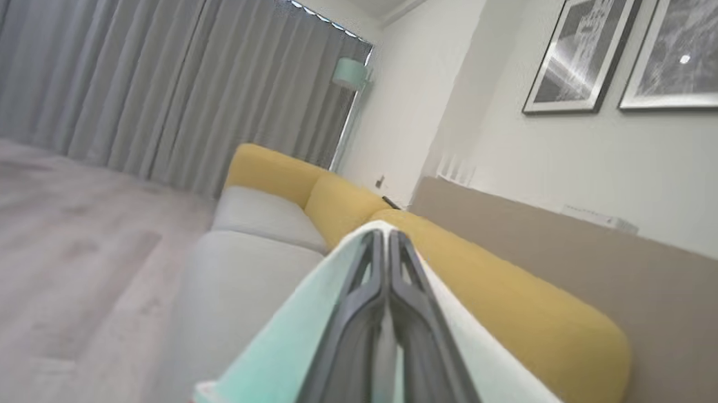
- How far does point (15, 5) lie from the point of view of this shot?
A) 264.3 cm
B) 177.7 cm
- A
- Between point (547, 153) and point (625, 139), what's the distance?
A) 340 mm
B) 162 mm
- A
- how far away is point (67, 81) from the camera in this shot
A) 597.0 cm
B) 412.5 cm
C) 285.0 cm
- C
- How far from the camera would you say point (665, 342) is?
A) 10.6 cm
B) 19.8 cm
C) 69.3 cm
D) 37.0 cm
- C
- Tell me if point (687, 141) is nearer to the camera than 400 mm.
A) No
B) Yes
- A
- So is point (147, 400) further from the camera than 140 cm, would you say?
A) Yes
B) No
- B
